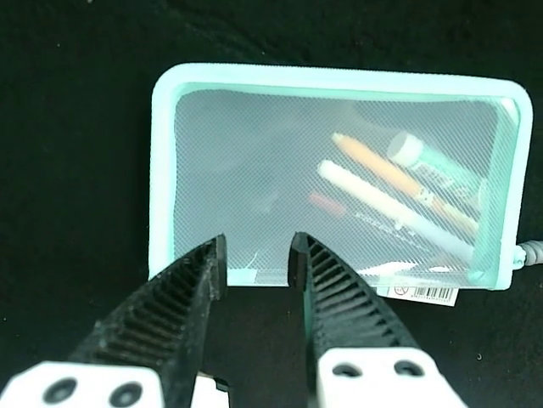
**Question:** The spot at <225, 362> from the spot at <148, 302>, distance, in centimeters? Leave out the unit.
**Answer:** 17.5

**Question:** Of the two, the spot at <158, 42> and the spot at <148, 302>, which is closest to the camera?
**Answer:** spot at <148, 302>

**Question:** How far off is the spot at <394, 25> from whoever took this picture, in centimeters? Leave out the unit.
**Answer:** 25.1

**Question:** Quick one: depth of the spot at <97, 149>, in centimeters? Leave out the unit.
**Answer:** 28.5

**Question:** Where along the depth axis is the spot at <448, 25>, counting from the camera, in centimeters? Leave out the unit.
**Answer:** 24.4

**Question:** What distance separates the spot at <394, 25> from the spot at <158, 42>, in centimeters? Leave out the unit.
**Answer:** 16.5

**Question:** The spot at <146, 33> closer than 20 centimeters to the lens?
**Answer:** No

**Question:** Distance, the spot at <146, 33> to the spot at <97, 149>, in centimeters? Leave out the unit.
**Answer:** 9.1

